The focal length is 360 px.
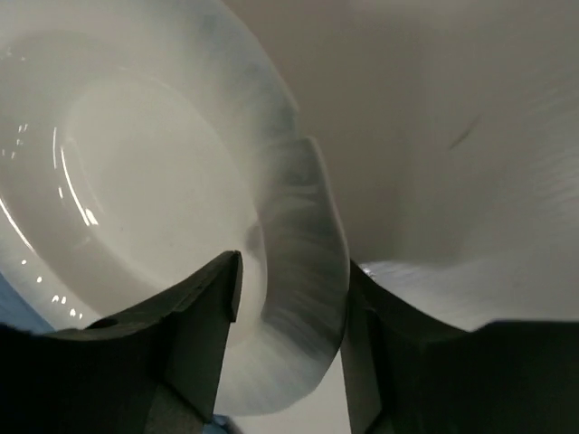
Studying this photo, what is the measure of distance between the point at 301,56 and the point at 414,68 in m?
0.04

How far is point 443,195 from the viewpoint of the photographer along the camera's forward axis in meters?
0.12

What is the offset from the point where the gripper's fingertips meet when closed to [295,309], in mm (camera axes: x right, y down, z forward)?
(5, 14, -25)

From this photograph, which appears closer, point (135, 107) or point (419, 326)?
point (419, 326)

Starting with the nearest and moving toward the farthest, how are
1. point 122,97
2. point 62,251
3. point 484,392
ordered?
point 484,392, point 122,97, point 62,251

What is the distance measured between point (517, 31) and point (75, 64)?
0.15 m

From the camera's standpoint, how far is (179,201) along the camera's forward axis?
16.4 cm

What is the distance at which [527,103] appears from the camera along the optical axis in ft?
0.33

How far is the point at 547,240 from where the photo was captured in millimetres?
115

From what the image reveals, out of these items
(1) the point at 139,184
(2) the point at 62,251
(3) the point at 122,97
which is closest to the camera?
(3) the point at 122,97

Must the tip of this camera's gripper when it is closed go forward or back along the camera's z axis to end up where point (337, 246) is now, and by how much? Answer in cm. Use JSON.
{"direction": "back", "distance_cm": 3.9}

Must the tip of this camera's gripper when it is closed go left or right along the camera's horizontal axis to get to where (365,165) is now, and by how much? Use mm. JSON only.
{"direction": "right", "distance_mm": 30}

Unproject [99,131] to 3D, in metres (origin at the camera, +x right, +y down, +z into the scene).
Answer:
(-0.090, -0.038, 0.160)

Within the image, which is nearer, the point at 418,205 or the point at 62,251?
the point at 418,205

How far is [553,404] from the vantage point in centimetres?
2.9

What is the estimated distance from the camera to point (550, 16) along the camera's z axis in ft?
0.29

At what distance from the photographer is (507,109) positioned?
10.3 cm

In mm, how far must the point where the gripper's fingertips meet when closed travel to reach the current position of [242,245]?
22

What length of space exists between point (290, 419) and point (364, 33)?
0.22m

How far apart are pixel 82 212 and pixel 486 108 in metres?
0.19

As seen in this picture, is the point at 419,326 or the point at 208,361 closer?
the point at 419,326

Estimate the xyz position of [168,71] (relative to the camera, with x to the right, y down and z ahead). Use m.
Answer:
(-0.044, -0.049, 0.120)

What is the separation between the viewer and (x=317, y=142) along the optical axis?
0.13 metres

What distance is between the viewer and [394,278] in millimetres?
144

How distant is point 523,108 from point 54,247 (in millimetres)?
220

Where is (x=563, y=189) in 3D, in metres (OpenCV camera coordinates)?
(0.081, -0.008, 0.107)

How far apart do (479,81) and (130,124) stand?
0.435ft
